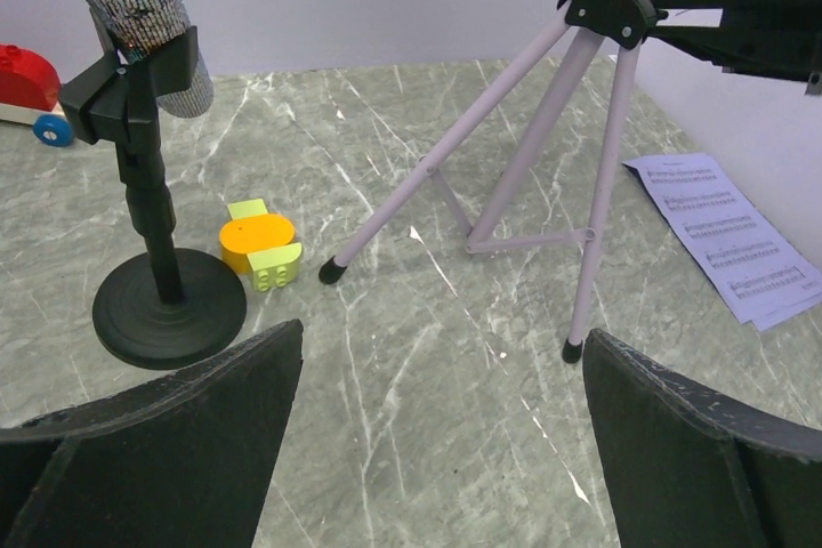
Q1. Someone faces the lens and wants the orange-and-green block at pixel [262, 250]. Starting from the red toy, which way should they reach, their right or left?
A1. left

Q2. With a barrier placed midway between the red toy and the microphone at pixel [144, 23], which side of it in the image, right or left, would the arm reach to grab the red toy?
A2. left

Q3. Which statement about distance from the camera is false: the red toy is nearer or the microphone is nearer?
A3. the red toy is nearer

Q4. If someone accidentally deleted half the image and the microphone vanished, which half went, left or right?
A4. left

Q5. If a grasp were aimed at the exact centre of this view, on which side of the orange-and-green block at pixel [262, 250] would the gripper close, left or right?
A5. right

